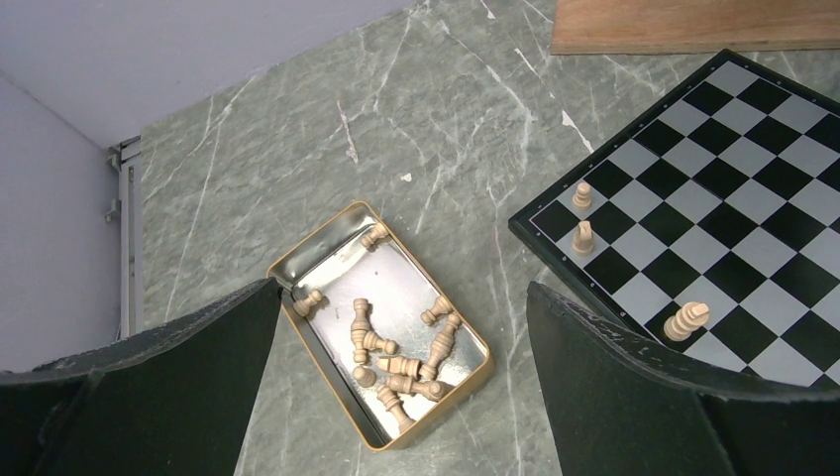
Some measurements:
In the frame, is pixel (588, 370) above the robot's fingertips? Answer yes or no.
no

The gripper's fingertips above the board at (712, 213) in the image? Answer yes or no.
no

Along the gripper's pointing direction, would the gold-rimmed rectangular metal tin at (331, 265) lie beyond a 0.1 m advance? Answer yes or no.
yes

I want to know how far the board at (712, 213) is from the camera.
roughly 0.352 m

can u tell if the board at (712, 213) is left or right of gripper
right

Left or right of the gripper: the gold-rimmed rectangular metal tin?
left

